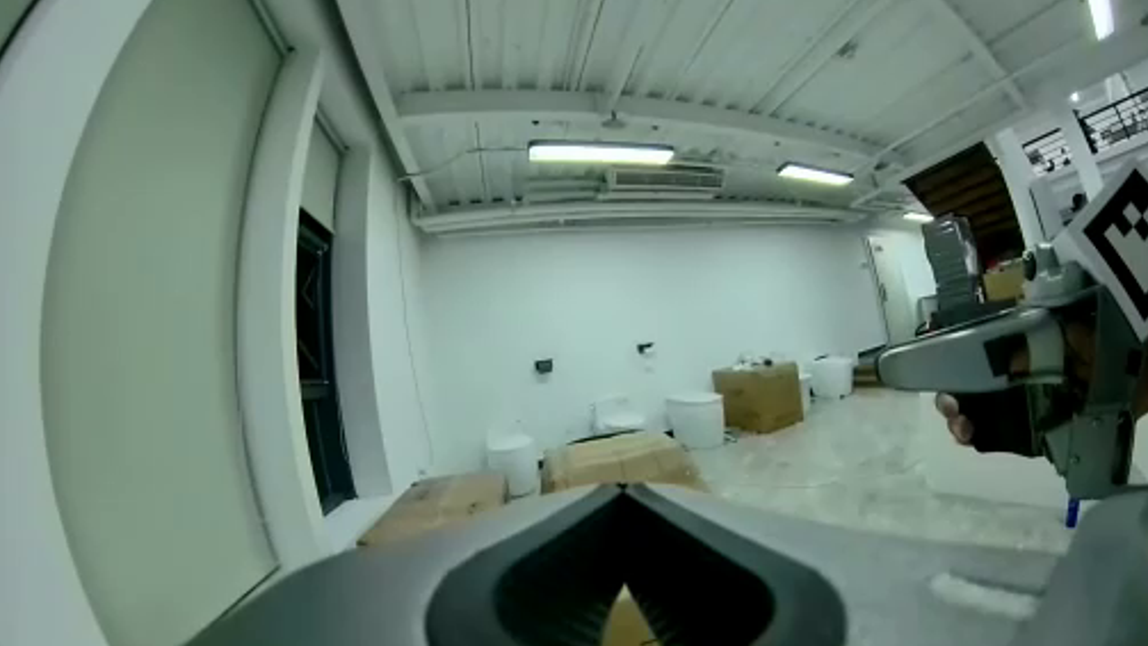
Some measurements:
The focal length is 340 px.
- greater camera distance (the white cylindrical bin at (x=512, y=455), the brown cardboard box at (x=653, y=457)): white cylindrical bin
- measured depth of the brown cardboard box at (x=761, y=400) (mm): 3027
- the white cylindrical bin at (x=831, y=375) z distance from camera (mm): 3718
